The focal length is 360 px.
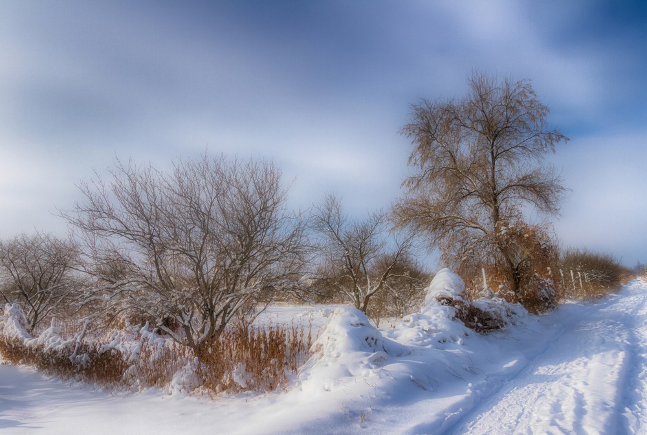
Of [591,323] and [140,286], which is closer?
[140,286]

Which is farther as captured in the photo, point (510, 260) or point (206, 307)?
point (510, 260)

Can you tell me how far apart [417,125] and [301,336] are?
1223 cm

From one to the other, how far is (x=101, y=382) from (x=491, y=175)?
15.2 metres

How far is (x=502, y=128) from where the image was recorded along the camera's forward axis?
15312mm

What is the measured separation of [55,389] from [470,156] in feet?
52.6

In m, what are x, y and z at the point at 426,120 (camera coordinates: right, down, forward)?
(4.68, -4.41, 16.36)

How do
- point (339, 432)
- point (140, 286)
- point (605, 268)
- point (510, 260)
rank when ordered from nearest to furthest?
point (339, 432) < point (140, 286) < point (510, 260) < point (605, 268)

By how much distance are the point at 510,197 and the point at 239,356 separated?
1347 cm

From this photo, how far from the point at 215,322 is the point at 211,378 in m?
1.57

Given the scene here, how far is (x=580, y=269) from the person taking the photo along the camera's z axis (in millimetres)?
36594

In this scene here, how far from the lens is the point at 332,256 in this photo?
14.3 metres

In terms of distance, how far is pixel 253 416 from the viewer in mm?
4676

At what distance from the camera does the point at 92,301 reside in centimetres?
746

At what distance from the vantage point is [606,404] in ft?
13.8

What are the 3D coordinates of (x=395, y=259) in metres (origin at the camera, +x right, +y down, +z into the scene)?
(2.70, 1.59, 13.52)

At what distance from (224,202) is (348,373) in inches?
171

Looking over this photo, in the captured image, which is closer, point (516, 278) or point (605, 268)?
point (516, 278)

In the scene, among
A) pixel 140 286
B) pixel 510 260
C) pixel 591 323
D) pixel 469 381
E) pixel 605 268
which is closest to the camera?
pixel 469 381

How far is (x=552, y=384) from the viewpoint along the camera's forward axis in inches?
210

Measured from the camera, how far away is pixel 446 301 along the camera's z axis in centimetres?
982

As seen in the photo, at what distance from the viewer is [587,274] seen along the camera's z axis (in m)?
34.7

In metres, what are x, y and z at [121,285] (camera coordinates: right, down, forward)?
(-3.81, 1.29, 6.80)
